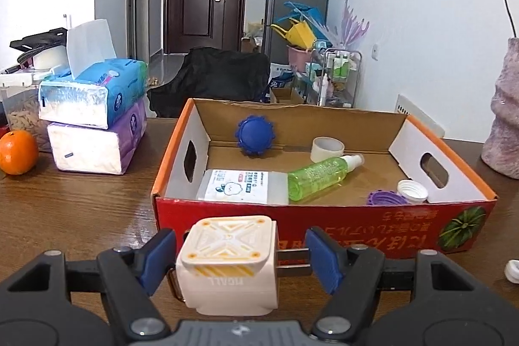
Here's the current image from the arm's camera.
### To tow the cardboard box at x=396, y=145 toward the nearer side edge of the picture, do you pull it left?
no

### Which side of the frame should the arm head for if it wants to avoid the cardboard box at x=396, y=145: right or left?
left

